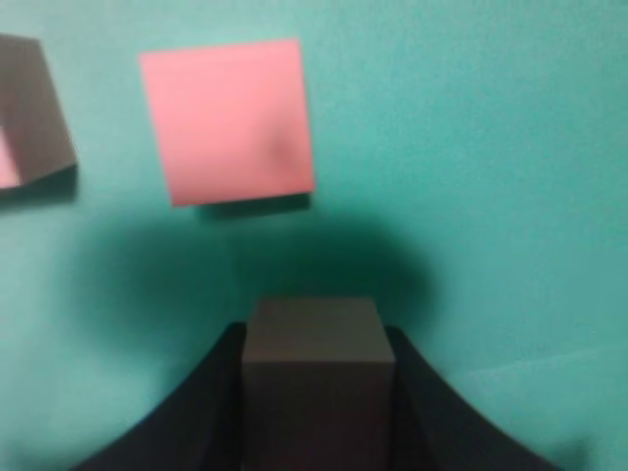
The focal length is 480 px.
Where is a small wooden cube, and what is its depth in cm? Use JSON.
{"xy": [319, 339], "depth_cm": 10.5}
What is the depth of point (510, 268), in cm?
15.1
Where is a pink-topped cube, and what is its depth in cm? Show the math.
Location: (228, 120)
Edge pixels: (156, 138), (309, 123)
Size in the image = √((309 − 156)² + (138 − 123)²) = 154 px
Real size ≈ 3.2 cm
Depth = focal length × real size / size in the image = 480 × 3.2 / 154 = 10.0 cm
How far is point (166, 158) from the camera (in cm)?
10.3
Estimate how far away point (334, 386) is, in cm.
9.7
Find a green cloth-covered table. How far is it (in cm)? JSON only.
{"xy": [490, 195], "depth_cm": 14.2}
